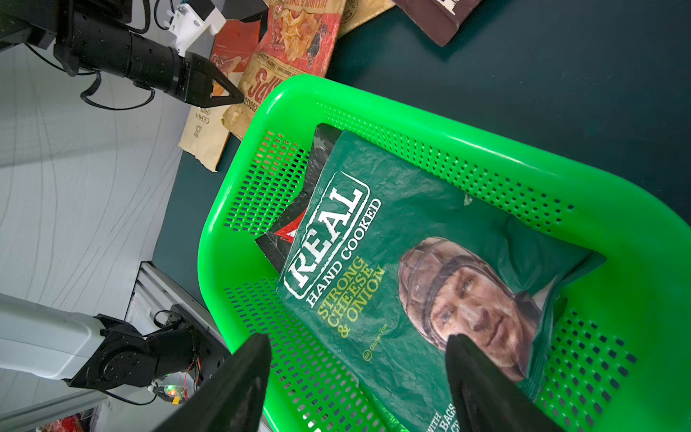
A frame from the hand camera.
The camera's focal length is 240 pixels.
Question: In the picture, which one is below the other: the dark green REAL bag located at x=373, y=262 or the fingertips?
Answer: In the picture, the fingertips are below the dark green REAL bag located at x=373, y=262.

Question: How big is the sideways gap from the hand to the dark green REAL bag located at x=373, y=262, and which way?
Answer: About 0.7 inches to the right, I think.

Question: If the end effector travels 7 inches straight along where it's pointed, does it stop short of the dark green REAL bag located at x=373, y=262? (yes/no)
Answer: no

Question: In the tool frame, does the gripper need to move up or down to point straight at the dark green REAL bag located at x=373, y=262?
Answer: Move down.

